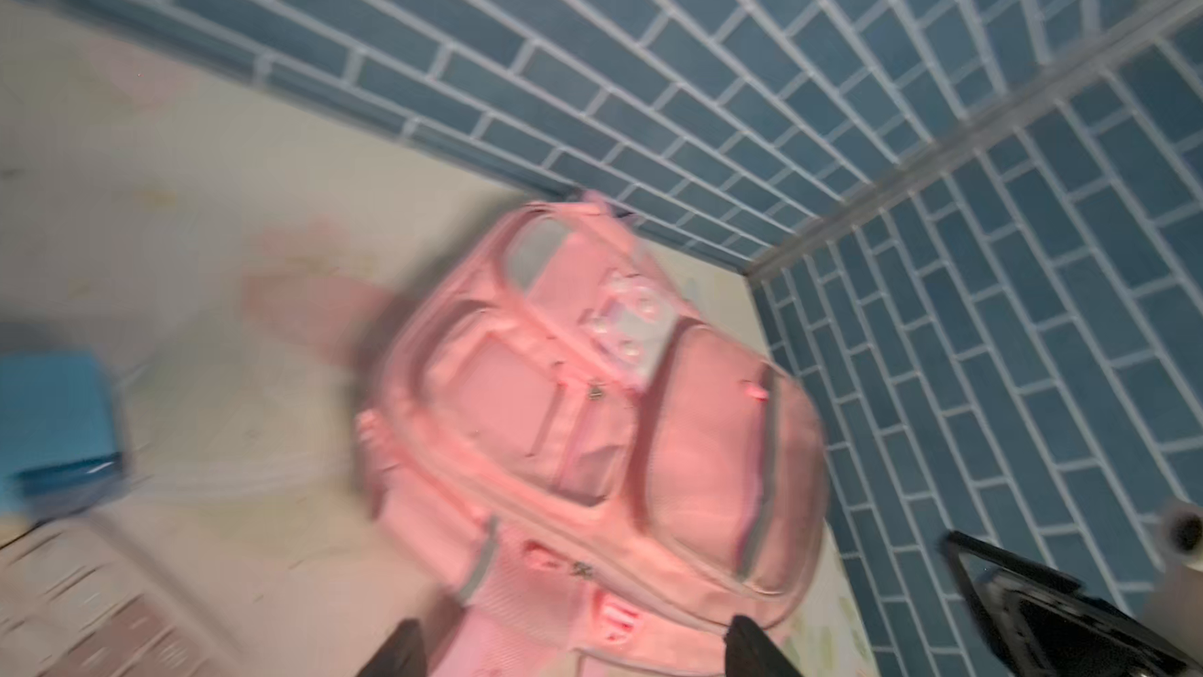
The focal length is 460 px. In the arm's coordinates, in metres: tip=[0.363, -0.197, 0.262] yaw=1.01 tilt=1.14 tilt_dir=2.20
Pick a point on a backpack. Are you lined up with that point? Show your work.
Backpack: at (596, 451)
Going straight down, the gripper lands at: (306, 645)
Offset right in the picture: about 0.156 m
Offset up in the picture: about 0.120 m
Picture right, in the arm's axes = (cos(yaw), sin(yaw)) = (cos(1.01), sin(1.01)) = (0.532, 0.847)
Picture up, in the arm's axes = (-sin(yaw), cos(yaw)) = (-0.847, 0.532)
Move = offset right * picture right + offset up * picture up = 0.156 * (0.532, 0.847) + 0.120 * (-0.847, 0.532) = (-0.019, 0.196) m
New position = tip + move = (0.363, -0.197) + (-0.019, 0.196) = (0.344, -0.001) m
Length of the move = sqrt((-0.019)^2 + 0.196^2) = 0.197 m
Lined up (within 0.02 m)? 0.197 >= 0.02, so no
